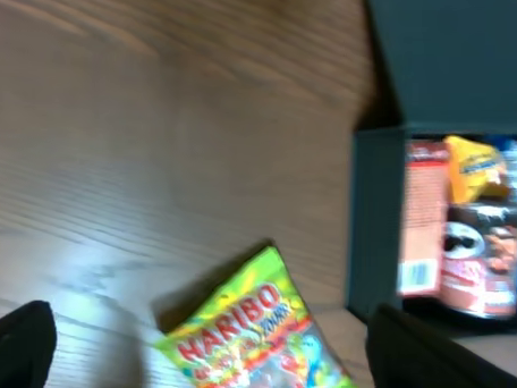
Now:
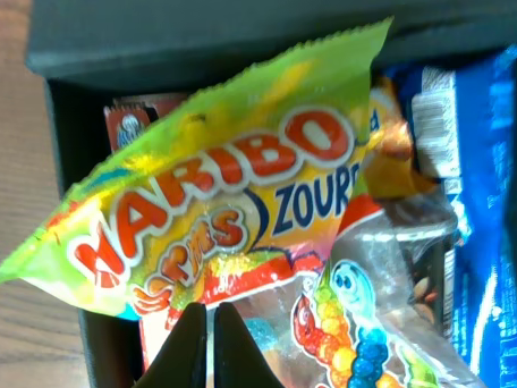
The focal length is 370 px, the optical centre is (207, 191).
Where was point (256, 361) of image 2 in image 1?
on the gripper
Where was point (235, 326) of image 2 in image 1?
on the gripper
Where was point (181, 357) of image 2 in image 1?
on the gripper
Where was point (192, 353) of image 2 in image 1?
on the gripper
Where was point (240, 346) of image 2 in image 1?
on the gripper
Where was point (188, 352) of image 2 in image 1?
on the gripper
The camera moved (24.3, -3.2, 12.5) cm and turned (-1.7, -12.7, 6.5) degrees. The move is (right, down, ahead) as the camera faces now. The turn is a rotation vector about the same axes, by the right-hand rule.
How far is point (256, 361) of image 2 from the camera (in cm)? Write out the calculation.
Same point in image 1: it moves with the camera, so can't triangulate
Estimated depth ≈ 6.4 cm
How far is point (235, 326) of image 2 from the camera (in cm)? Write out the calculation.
Same point in image 1: it moves with the camera, so can't triangulate
Estimated depth ≈ 7.8 cm
